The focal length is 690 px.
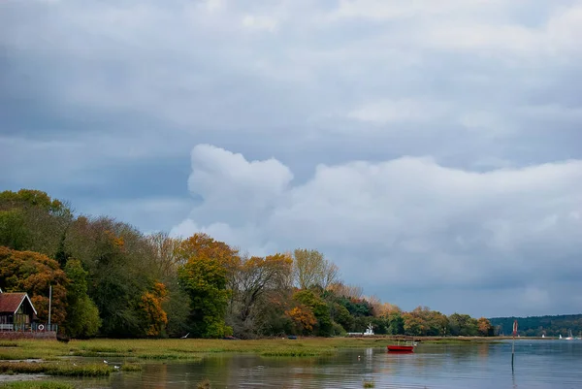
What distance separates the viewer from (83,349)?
206 feet

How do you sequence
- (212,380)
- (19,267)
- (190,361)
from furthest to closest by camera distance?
(19,267), (190,361), (212,380)

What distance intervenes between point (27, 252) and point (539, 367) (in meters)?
54.5

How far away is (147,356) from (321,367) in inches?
604

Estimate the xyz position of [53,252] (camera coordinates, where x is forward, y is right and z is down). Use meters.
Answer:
(77.75, -26.59, 6.52)

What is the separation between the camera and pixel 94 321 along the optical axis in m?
76.7

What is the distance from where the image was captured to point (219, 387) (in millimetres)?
38438

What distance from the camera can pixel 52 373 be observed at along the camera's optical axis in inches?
1614

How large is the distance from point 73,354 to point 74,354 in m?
0.09

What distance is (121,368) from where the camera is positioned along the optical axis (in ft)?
152

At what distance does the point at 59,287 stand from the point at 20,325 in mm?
6067

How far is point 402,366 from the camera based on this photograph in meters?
64.2

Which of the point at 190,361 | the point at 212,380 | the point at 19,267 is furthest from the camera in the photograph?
the point at 19,267

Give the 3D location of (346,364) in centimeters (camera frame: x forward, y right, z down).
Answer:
(6431, 517, 1574)

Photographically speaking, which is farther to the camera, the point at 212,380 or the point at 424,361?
the point at 424,361

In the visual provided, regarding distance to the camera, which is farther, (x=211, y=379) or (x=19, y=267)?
(x=19, y=267)

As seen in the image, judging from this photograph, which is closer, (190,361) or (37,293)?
(190,361)

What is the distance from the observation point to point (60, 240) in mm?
79375

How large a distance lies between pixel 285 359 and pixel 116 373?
28.6 metres

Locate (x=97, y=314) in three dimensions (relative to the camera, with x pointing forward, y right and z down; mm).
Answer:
(77875, -21729, 13506)

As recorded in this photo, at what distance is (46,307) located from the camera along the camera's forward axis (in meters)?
71.5

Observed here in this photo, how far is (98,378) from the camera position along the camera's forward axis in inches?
1586

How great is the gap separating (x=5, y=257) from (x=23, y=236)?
733 cm
